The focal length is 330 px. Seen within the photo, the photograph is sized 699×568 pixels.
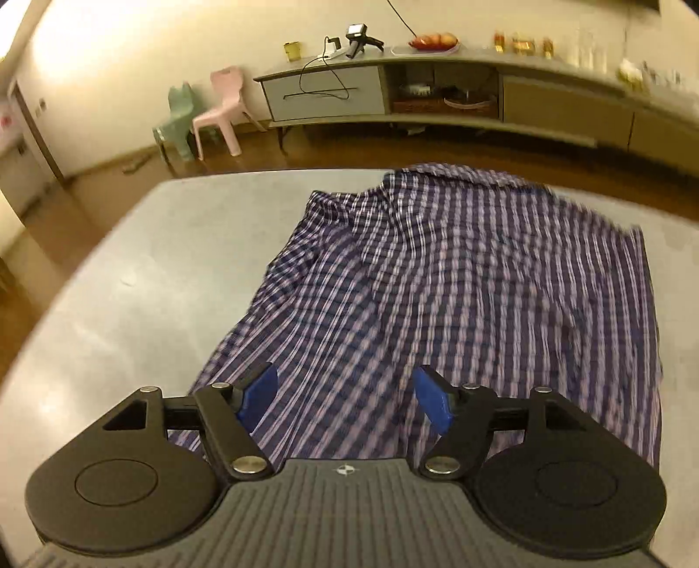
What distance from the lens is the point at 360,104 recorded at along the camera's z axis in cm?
132.4

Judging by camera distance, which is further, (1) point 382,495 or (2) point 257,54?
(2) point 257,54

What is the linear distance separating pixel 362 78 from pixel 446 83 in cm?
40.7

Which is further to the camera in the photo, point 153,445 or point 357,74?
point 357,74

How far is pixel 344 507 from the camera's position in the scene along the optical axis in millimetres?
50

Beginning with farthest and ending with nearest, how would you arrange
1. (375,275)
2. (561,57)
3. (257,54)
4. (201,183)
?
(257,54)
(561,57)
(201,183)
(375,275)

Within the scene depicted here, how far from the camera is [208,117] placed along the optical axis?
64.78 inches

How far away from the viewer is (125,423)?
0.065m

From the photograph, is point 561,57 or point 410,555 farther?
point 561,57

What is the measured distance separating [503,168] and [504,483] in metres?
1.474

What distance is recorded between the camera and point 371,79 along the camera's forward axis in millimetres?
1208

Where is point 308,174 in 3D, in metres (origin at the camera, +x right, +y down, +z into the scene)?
(-0.064, -0.175, 0.437)

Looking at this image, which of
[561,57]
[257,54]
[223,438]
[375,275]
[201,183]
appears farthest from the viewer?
[257,54]

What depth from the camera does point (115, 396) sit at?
0.260 meters

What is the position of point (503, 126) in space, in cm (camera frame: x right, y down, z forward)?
(64.7, -74.2, 116.0)

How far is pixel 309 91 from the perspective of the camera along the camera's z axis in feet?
4.372

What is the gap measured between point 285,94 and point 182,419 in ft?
5.573

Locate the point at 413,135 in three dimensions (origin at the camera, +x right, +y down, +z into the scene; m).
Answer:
(0.307, -0.839, 1.512)

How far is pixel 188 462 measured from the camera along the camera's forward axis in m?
0.055

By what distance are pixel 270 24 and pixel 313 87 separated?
0.649 m

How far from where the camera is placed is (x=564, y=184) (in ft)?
3.690

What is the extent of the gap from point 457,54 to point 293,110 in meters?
0.847

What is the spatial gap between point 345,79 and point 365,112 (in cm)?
18.9
